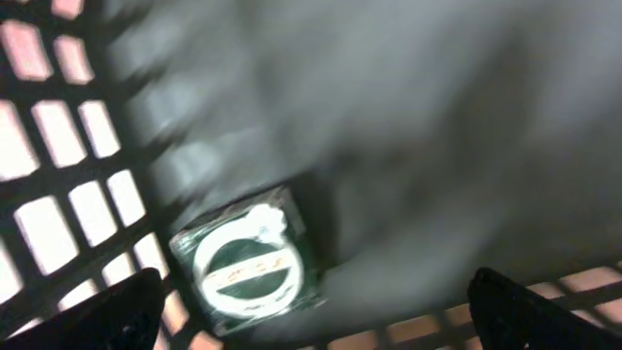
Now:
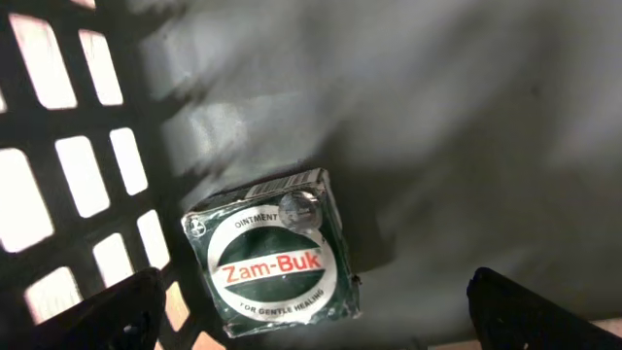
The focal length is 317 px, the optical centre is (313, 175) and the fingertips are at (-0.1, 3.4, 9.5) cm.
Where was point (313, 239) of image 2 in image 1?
[278, 244]
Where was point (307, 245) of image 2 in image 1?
[274, 250]
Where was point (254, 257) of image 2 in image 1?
[233, 264]
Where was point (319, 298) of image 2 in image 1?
[288, 292]
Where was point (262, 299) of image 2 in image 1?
[241, 300]
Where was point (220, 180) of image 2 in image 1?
[202, 204]
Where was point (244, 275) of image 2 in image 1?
[227, 280]
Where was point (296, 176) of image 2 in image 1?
[262, 195]
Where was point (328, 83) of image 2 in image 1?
[288, 115]
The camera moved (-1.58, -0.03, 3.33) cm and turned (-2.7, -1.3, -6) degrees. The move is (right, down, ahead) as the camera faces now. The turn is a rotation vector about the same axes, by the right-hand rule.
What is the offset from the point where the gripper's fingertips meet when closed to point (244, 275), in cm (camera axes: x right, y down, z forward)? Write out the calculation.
Same point in image 1: (227, 280)
Lens distortion: small
Without the rotation = (227, 280) rotated by (2.7, 1.3, 6) degrees = (226, 254)
Shift in y = 254 - 275 = -21 px
Pixels from centre = 254 - 175 = 79 px
Depth = (focal length * move down - pixels from centre * move ahead) / shift = (317 * (-0.03) - 79 * 3.33) / (-21) = (-9.51 - 263.07) / (-21) = -272.58 / (-21) = 13.0 cm
Right of the camera = (x - centre x) * depth / focal length = (244 - 313) * 13.0 / 317 = -2.8 cm
Down from the camera = (y - centre y) * depth / focal length = (275 - 175) * 13.0 / 317 = 4.1 cm
Offset = (right, down, depth) - fingertips = (-2.8, 4.1, 13.0) - (-0.1, 3.4, 9.5) = (-2.7, 0.7, 3.5) cm
If I closed now, would that point be between the fingertips? no
